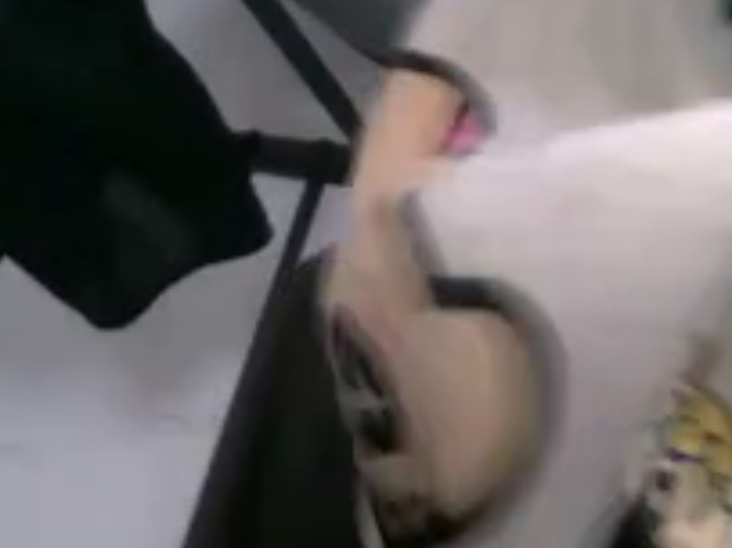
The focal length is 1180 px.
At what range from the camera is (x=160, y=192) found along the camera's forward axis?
808 millimetres

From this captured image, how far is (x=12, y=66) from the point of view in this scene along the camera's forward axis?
2.115 ft

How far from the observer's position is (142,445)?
1173 millimetres

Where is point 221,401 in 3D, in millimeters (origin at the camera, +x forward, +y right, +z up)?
(1174, -148, -130)

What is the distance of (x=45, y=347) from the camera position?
4.086ft

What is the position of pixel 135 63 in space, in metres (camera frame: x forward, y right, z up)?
(0.704, -0.141, 0.127)

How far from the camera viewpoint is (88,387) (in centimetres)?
121.3

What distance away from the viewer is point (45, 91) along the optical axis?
66.6 cm

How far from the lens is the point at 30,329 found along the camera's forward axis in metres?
1.257

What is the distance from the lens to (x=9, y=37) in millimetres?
630

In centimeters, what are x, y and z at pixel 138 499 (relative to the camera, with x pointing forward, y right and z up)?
(115.1, -22.9, -22.6)

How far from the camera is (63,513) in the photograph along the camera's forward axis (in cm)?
116.4
